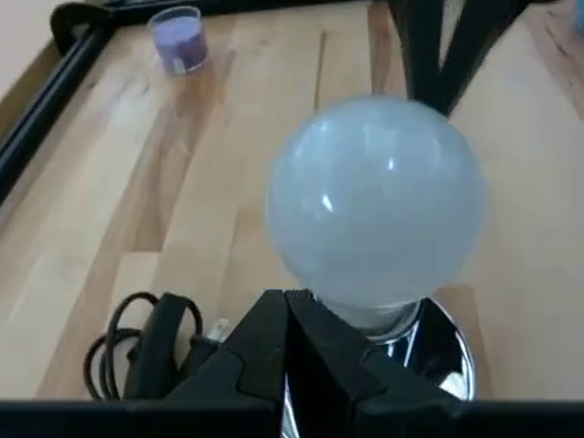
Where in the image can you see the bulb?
(377, 206)

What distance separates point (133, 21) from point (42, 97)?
164 millimetres

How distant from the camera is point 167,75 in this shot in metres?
0.42

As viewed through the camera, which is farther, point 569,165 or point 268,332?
point 569,165

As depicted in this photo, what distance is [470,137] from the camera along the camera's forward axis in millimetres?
322

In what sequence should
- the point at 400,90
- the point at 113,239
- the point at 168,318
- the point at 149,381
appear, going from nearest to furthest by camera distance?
1. the point at 149,381
2. the point at 168,318
3. the point at 113,239
4. the point at 400,90

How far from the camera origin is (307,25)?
0.45 meters

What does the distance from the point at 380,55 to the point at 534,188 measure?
0.18 m

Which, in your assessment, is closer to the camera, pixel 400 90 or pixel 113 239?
pixel 113 239

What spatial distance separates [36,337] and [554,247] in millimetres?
300

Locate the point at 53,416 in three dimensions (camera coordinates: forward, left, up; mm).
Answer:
(31, 18, -15)

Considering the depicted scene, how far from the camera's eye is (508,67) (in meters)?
0.37

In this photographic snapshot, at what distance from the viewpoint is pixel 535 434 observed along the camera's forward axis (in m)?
0.04

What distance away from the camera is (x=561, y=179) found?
289 millimetres

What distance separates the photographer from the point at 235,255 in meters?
0.27

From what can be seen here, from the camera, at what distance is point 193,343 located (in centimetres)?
23.1

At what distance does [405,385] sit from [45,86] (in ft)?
1.47

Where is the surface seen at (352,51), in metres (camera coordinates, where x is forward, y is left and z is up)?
(0.411, -0.053, 0.151)
